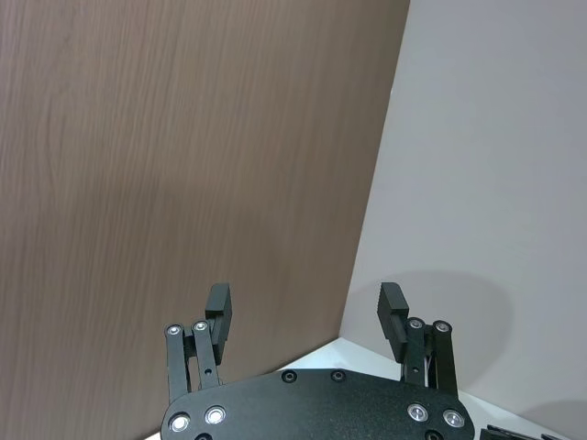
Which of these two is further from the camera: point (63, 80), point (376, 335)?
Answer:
Point (376, 335)
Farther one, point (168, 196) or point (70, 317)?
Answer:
Point (168, 196)
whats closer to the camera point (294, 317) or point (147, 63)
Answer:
Point (147, 63)
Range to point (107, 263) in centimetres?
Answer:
35.3 cm
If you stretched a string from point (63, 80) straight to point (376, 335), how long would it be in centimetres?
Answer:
76.8 cm
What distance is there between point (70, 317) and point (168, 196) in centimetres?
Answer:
15.0 cm
